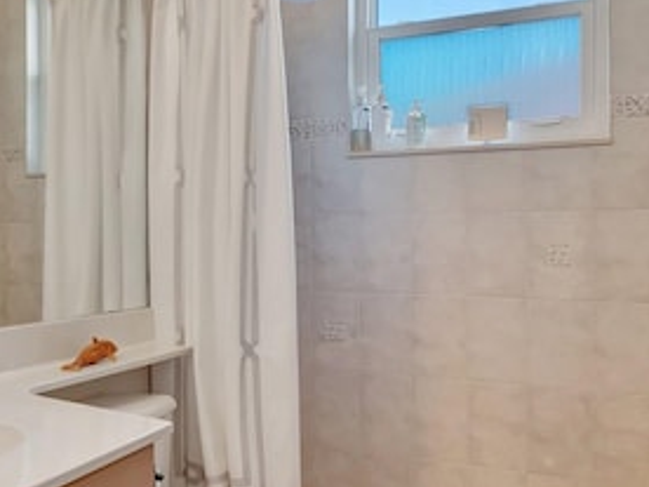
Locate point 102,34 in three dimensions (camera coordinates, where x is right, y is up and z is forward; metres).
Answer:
(-0.64, 0.60, 1.81)

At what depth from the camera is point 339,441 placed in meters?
2.40

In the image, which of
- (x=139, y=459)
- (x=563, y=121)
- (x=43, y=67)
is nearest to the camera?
(x=139, y=459)

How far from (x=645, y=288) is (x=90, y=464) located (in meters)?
1.82

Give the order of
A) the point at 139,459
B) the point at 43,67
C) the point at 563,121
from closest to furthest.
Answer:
the point at 139,459 < the point at 43,67 < the point at 563,121

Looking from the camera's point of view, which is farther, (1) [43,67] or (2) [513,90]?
(2) [513,90]

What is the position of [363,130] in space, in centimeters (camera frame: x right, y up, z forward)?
(13, 41, 239)

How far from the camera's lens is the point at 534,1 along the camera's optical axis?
7.49 ft

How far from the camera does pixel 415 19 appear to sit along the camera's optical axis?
95.1 inches

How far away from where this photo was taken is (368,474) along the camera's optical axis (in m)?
2.36

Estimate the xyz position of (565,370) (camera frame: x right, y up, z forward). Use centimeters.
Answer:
(78, -42, 217)

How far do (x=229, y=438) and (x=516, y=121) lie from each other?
1410mm

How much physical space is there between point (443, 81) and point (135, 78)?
43.2 inches

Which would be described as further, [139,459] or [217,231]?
[217,231]

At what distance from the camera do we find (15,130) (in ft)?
4.95

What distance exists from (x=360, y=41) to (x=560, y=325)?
124 cm

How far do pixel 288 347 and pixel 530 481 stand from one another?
3.34ft

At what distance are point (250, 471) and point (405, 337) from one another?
80 cm

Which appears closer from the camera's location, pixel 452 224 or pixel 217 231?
pixel 217 231

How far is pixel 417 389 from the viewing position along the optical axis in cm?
231

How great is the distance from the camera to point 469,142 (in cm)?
227

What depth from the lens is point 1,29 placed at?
4.81 feet

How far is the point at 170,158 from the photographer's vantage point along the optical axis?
72.9 inches
